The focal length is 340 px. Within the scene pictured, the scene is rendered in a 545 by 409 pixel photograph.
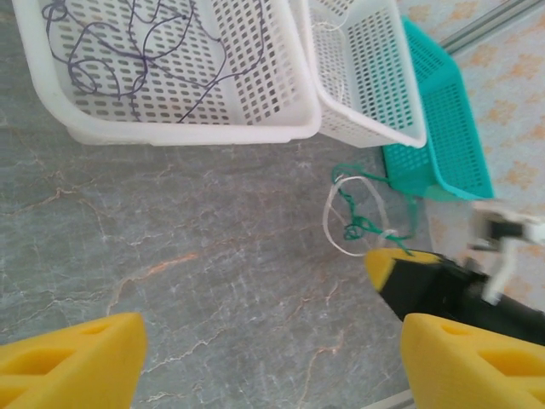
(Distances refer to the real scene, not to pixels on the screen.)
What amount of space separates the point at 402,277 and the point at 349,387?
22.3cm

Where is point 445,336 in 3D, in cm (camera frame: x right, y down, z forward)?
(4.0, 3.0, 7.5)

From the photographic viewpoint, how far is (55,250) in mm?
267

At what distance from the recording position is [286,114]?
1.244 ft

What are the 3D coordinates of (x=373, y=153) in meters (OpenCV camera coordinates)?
(0.196, -0.096, 0.623)

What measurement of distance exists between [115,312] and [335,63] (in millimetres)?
541

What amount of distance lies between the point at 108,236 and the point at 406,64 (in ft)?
1.775

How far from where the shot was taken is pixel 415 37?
0.671m

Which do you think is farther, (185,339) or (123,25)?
(123,25)

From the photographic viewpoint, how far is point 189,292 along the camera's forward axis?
0.329 meters

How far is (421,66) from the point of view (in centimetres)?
74.6

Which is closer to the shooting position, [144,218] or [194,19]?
[144,218]

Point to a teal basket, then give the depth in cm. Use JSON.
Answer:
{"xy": [473, 162], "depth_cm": 71.2}

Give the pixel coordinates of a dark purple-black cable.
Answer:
[140, 56]

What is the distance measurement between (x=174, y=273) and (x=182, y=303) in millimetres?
30

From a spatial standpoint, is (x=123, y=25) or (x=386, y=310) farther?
(x=386, y=310)

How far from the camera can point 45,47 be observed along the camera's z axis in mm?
202

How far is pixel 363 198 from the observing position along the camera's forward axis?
564mm

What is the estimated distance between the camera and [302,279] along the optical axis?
429mm
